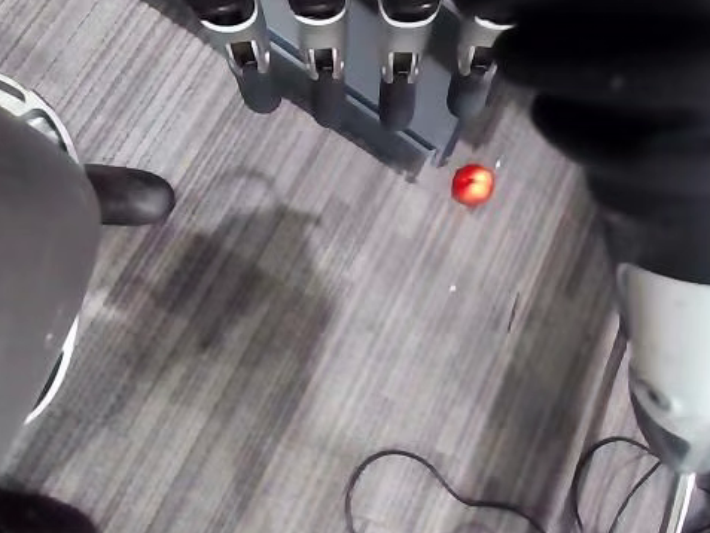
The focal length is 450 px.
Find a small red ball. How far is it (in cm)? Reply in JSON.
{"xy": [472, 188], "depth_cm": 67.1}
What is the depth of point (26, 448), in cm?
50.6
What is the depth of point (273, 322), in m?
0.603
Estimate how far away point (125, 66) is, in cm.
55.5
